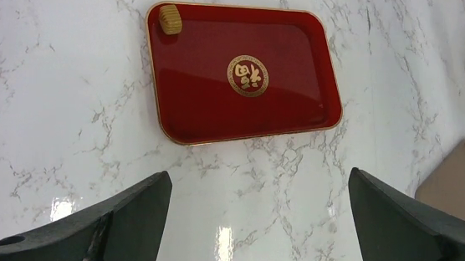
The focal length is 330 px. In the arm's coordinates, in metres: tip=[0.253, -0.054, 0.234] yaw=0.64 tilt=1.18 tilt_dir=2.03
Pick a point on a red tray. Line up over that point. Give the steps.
Red tray: at (282, 104)
Spot straight below the gripper: (177, 206)
Offset right in the picture ≈ 0.125 m
Offset up in the picture ≈ 0.131 m
Picture right, in the arm's axes = (cos(yaw), sin(yaw)) = (cos(0.64), sin(0.64)) = (0.802, 0.597)
Picture up, in the arm's axes = (-sin(yaw), cos(yaw)) = (-0.597, 0.802)
Move = offset right × picture right + offset up × picture up = 0.125 × (0.802, 0.597) + 0.131 × (-0.597, 0.802) = (0.022, 0.180) m
Target = tip + move = (0.253, -0.054) + (0.022, 0.180) = (0.275, 0.126) m
Distance to move = √(0.022² + 0.180²) = 0.181 m
Lined up to begin with (within 0.02 m)? 0.181 ≥ 0.02, so no
